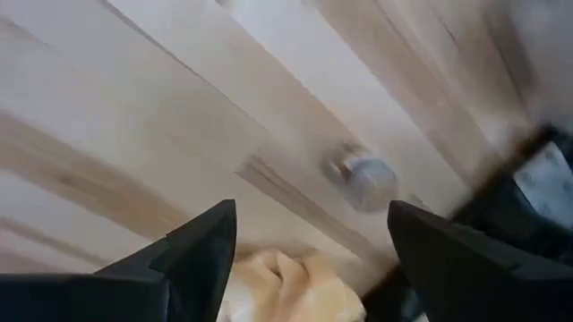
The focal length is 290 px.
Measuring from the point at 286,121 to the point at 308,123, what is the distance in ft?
0.062

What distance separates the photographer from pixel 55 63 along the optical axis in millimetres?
179

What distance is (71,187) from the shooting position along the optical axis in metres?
0.212

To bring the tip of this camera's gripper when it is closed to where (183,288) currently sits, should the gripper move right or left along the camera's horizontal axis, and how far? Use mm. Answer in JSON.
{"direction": "left", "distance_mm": 35}

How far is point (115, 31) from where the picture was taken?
0.589 ft

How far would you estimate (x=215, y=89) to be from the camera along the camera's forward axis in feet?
0.683

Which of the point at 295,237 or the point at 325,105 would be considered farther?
the point at 295,237

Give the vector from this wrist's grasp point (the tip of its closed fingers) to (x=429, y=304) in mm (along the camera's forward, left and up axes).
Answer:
(-24, -30, -24)

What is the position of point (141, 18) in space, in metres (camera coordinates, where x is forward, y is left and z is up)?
(0.180, 0.093, 0.090)

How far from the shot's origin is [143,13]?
179 millimetres

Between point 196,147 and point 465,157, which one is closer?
point 196,147

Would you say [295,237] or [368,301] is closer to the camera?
[295,237]

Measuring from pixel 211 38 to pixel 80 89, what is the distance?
0.092m

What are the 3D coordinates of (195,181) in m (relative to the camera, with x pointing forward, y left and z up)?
(0.233, 0.077, -0.015)

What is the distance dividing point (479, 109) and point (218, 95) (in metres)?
0.239

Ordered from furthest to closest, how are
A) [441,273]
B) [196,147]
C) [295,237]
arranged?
[295,237] → [196,147] → [441,273]

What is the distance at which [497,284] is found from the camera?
6.0 cm

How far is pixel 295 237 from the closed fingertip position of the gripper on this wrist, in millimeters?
181

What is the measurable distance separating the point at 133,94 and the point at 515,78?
32.1 centimetres

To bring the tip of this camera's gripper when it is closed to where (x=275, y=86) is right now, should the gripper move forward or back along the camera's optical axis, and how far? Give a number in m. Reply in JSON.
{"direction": "forward", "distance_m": 0.108}

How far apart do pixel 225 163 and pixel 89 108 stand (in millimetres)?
99

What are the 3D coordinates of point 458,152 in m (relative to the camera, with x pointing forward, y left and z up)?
(0.288, -0.168, 0.010)

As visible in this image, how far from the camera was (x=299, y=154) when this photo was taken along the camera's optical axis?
0.246 metres

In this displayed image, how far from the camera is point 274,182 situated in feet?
0.825

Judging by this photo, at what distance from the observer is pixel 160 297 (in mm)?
58

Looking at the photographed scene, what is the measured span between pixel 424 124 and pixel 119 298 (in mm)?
271

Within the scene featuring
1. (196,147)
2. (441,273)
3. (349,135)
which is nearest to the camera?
(441,273)
